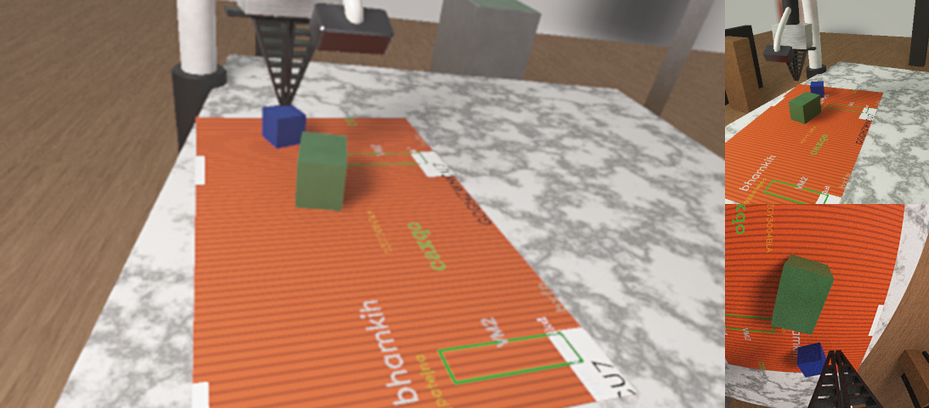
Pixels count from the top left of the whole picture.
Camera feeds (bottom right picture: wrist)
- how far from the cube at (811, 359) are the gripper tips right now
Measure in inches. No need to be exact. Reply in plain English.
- The gap is 4 in.
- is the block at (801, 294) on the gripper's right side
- no
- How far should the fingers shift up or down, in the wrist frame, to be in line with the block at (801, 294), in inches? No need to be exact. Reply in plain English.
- Move 2 in up.
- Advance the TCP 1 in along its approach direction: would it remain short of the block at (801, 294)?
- yes
